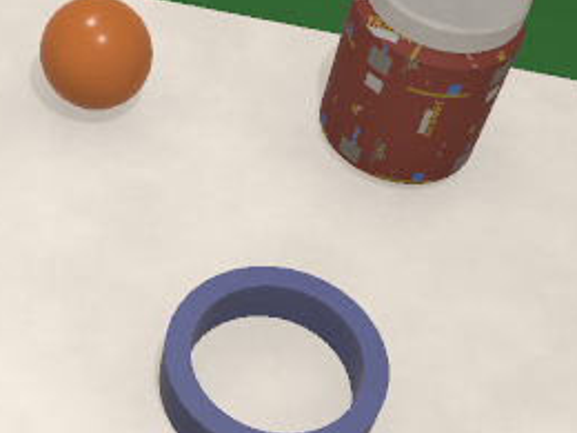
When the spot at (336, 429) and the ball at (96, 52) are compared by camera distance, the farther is the ball at (96, 52).
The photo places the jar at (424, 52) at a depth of 57 centimeters.
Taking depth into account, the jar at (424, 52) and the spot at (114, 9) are 15 centimeters apart.
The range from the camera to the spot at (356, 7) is 59 centimeters.
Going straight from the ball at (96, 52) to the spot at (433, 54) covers 16 centimeters.
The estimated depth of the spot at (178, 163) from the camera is 62 centimeters.
